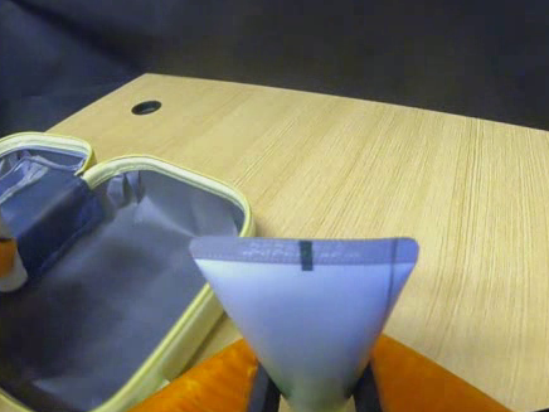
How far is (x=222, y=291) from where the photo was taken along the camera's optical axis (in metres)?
0.087

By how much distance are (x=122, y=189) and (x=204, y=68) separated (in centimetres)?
36.5

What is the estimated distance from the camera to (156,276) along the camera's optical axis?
0.377 meters

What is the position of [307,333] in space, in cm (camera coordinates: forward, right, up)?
(9.0, 0.7, -3.4)

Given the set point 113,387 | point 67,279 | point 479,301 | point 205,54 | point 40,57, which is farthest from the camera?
point 40,57

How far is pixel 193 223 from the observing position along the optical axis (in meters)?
0.417

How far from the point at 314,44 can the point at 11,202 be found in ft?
1.570

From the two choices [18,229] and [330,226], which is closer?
[18,229]

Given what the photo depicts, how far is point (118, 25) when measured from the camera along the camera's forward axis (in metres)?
0.686

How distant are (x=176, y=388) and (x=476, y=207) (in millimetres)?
400

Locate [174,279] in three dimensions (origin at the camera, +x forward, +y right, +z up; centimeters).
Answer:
(37.3, -9.5, -8.0)

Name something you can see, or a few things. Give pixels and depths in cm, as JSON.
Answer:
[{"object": "pale tube", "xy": [307, 311], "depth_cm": 8.5}, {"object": "desk", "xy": [532, 247], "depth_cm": 35.5}]

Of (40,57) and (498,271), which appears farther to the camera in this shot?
(40,57)

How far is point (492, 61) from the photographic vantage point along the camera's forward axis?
44.2 centimetres

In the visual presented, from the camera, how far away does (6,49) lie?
2.630 ft

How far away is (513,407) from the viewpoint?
0.784 feet

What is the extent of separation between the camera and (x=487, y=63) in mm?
450

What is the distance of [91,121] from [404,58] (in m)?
0.540
